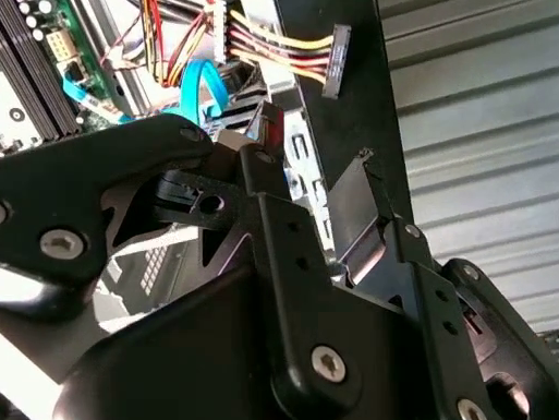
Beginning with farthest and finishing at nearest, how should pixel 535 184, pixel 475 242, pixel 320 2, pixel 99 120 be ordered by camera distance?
pixel 475 242, pixel 535 184, pixel 99 120, pixel 320 2

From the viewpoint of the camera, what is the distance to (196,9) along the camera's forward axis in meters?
0.258

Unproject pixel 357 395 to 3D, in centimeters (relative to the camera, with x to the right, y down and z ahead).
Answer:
(1.2, 2.8, 6.6)

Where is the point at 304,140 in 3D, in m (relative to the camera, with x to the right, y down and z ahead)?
(0.011, -0.031, 0.189)

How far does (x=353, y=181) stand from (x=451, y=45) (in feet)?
0.796

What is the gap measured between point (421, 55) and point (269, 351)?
32.2 centimetres

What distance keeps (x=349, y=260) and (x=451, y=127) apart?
0.917 ft

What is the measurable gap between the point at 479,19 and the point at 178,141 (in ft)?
1.007

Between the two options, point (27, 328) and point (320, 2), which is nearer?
point (27, 328)

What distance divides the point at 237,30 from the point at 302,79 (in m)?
0.032

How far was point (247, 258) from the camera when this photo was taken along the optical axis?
3.56 inches

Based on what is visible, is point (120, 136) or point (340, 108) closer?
point (120, 136)

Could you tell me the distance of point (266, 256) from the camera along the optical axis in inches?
3.22

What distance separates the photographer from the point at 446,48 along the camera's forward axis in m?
0.331

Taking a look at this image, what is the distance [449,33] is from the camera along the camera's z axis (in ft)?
1.063

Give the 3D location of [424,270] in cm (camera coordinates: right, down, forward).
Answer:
(3.4, 1.4, 10.2)

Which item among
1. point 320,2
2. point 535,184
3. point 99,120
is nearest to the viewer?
point 320,2

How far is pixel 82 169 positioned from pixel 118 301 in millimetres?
193

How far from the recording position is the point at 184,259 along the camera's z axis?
339 mm

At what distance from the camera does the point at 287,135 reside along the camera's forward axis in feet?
0.620

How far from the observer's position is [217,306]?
7.4 centimetres

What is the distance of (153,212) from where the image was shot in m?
0.104

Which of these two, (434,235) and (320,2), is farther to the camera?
(434,235)
